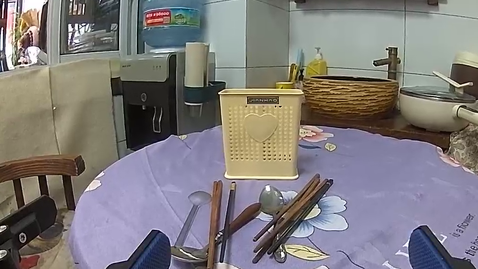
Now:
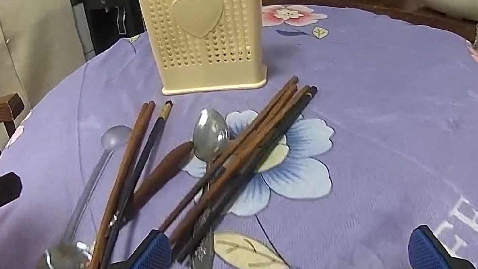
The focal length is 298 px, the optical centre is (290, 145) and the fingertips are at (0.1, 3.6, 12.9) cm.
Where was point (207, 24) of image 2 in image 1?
[266, 134]
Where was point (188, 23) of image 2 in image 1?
[254, 132]
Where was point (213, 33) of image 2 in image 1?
[268, 140]
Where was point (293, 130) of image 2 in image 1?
[321, 202]
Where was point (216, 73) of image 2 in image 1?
[266, 167]
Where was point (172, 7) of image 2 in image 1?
[245, 119]
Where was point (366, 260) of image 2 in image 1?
[371, 249]
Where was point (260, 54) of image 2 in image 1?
[296, 158]
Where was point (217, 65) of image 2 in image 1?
[268, 162]
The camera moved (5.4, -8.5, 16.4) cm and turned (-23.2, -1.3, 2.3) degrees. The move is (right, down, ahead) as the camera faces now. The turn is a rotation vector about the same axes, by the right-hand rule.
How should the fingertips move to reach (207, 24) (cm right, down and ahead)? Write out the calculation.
Same point in image 1: (266, 134)
Lens distortion: too large to triangulate
Depth ~ 29.3 cm
Right of the camera ~ -8.9 cm
Down from the camera ~ -13.0 cm
From the fingertips = (right, down, depth) - fingertips = (-8.9, -13.0, 29.3) - (0.1, 3.6, 12.9) = (-9.0, -16.6, 16.4) cm
Between the fingers? no
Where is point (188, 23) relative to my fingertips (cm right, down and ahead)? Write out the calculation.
Same point in image 1: (254, 132)
Lens distortion: too large to triangulate
Depth ~ 29.1 cm
Right of the camera ~ -11.0 cm
Down from the camera ~ -13.2 cm
From the fingertips = (right, down, depth) - fingertips = (-11.0, -13.2, 29.1) - (0.1, 3.6, 12.9) = (-11.1, -16.8, 16.2) cm
Between the fingers? no
